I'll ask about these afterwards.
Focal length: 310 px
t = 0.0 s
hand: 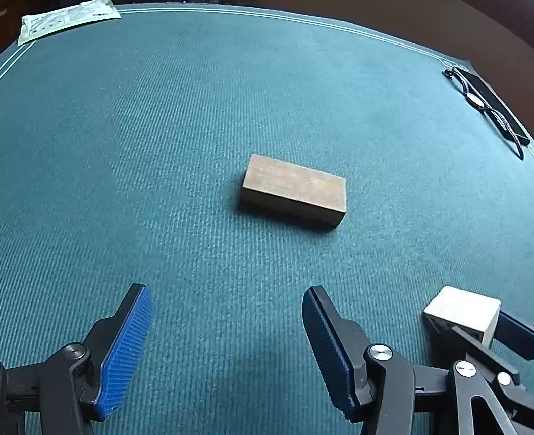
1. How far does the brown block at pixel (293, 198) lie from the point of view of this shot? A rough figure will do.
17 cm
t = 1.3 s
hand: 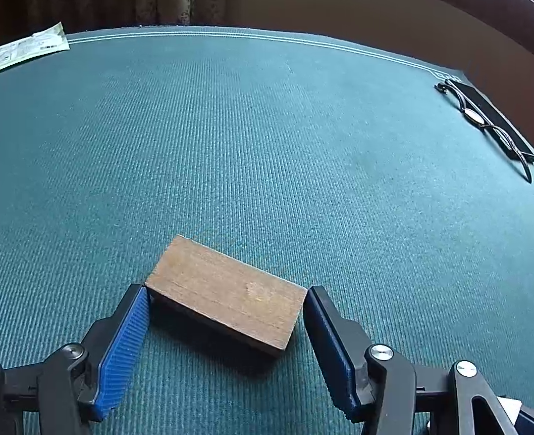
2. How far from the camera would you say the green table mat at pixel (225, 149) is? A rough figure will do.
19 cm
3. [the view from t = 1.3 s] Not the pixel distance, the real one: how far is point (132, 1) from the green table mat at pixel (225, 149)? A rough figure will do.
71 cm
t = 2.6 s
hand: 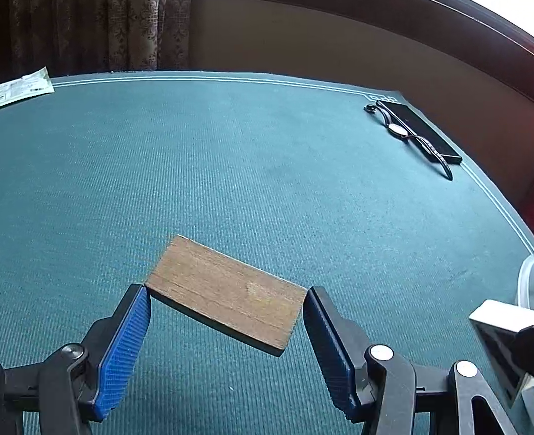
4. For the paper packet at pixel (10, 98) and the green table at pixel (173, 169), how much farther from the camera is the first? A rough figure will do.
4 cm
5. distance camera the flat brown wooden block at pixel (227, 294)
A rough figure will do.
11 cm
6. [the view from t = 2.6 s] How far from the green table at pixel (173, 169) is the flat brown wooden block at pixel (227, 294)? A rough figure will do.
18 cm
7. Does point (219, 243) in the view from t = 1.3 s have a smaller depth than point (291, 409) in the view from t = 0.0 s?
no
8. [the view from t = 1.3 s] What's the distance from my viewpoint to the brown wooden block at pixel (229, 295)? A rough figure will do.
11 cm
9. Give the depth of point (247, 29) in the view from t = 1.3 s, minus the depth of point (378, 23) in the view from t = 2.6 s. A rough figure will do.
-23 cm
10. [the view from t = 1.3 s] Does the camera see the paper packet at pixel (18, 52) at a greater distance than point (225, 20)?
no
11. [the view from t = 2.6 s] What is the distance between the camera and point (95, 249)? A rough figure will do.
19 cm
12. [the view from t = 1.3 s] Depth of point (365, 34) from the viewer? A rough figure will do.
59 cm
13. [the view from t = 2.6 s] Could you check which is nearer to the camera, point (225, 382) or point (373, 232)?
point (225, 382)
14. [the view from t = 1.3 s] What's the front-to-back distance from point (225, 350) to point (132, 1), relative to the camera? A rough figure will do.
48 cm
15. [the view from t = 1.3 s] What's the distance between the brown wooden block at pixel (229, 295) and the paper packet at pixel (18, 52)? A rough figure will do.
40 cm
